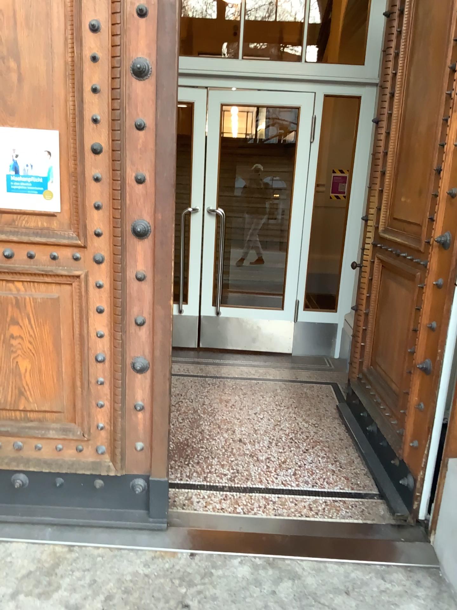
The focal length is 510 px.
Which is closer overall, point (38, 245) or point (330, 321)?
point (38, 245)

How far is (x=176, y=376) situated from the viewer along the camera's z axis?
3.88 metres

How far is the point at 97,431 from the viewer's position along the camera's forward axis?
2197 mm

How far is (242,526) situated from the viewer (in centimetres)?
228

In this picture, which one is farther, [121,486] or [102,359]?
[121,486]

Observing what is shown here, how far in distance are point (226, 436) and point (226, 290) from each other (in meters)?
1.62

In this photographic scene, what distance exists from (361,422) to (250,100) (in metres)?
2.61

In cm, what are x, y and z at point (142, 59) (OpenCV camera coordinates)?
(-30, -84, 179)

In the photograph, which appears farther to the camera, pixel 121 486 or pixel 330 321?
pixel 330 321

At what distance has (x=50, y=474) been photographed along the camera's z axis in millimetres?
2266

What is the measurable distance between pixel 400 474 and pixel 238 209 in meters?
2.50

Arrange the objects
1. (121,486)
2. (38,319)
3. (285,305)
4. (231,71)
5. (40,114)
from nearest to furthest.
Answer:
(40,114) < (38,319) < (121,486) < (231,71) < (285,305)

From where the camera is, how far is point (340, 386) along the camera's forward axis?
3.75 metres

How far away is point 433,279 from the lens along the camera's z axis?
2178 mm

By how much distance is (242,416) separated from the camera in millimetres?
3348

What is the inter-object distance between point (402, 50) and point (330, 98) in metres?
1.44

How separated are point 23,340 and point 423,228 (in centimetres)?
182

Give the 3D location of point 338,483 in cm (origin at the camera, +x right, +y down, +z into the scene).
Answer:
(58, 97, 266)

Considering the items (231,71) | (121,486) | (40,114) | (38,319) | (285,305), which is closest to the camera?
(40,114)

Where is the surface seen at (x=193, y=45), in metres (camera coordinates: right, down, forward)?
(-0.27, -1.98, 3.98)

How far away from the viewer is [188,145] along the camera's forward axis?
4.20m

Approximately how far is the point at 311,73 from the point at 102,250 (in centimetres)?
276

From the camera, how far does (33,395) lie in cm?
219
